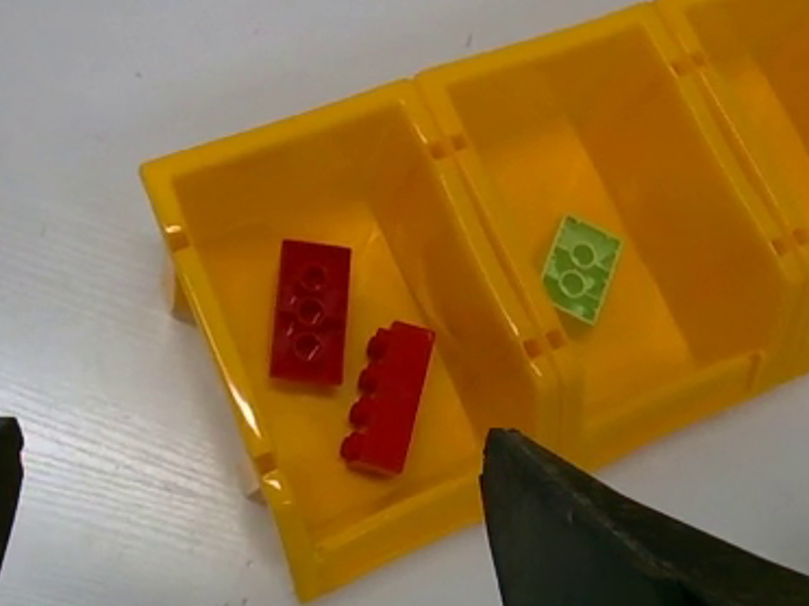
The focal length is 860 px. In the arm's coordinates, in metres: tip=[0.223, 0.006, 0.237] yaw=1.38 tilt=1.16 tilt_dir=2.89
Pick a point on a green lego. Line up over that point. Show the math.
Green lego: pixel (581, 259)
Where the gripper would land: (193, 530)
Gap right in the image ≈ 0.178 m
Gap up in the image ≈ 0.129 m
Image right, in the arm's axes = (cos(yaw), sin(yaw)) = (cos(1.38), sin(1.38)) = (0.190, 0.982)
Image up, in the arm's axes = (-sin(yaw), cos(yaw)) = (-0.982, 0.190)
Move = gap right × image right + gap up × image up = 0.178 × (0.190, 0.982) + 0.129 × (-0.982, 0.190) = (-0.093, 0.199) m
Target = tip + move = (0.223, 0.006) + (-0.093, 0.199) = (0.130, 0.205) m
Length of the move = √((-0.093)² + 0.199²) = 0.220 m
Lined up already (within 0.02 m)? 0.220 ≥ 0.02, so no
